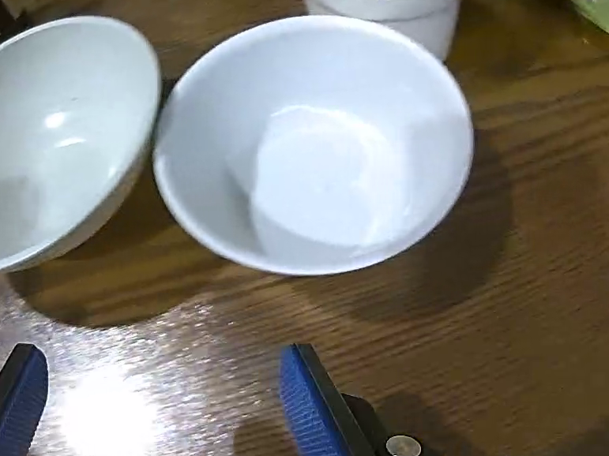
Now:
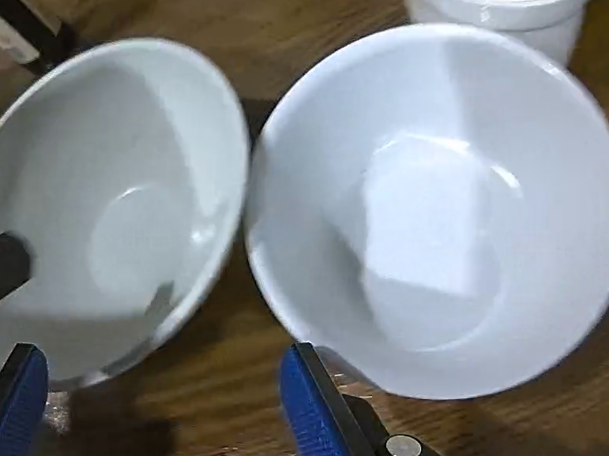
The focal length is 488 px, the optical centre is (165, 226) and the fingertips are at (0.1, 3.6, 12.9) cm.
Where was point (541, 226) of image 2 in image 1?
[406, 177]
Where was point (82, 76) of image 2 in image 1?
[35, 43]
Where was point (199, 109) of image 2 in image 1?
[128, 71]
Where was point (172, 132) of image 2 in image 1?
[103, 96]
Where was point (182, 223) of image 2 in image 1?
[105, 170]
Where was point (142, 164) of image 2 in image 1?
[76, 121]
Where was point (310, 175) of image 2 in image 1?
[213, 129]
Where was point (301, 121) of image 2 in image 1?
[207, 84]
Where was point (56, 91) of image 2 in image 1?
[12, 54]
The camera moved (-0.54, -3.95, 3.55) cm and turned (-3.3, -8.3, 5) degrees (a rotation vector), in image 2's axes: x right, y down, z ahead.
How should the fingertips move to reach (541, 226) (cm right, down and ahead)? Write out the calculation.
Match in image 1: (406, 177)
Lens distortion: too large to triangulate
Estimated depth: about 12.7 cm
Right of the camera: about 12.5 cm
Down from the camera: about 0.0 cm
Offset = (right, down, depth) - fingertips = (12.5, 0.0, 12.7) - (0.1, 3.6, 12.9) = (12.4, -3.6, -0.2) cm
Between the fingers? no
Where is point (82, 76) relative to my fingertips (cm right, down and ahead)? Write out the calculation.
Match in image 1: (35, 43)
Lens distortion: too large to triangulate
Estimated depth: about 20.9 cm
Right of the camera: about -3.7 cm
Down from the camera: about -6.7 cm
Offset = (right, down, depth) - fingertips = (-3.7, -6.7, 20.9) - (0.1, 3.6, 12.9) = (-3.8, -10.3, 8.0) cm
Between the fingers? no
